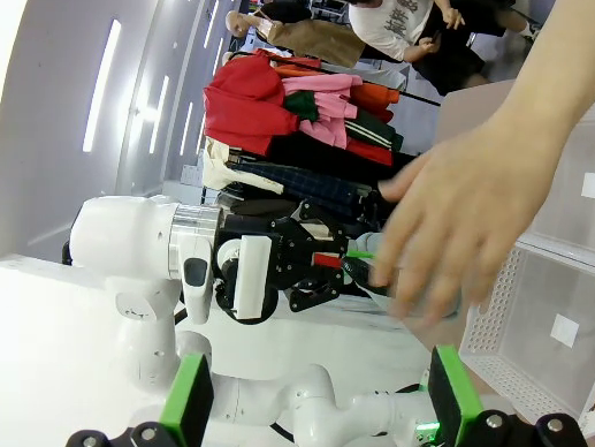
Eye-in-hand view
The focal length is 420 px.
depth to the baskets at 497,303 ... 2.0 ft
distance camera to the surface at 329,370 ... 6.6 ft
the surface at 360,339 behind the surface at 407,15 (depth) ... 1.0 ft
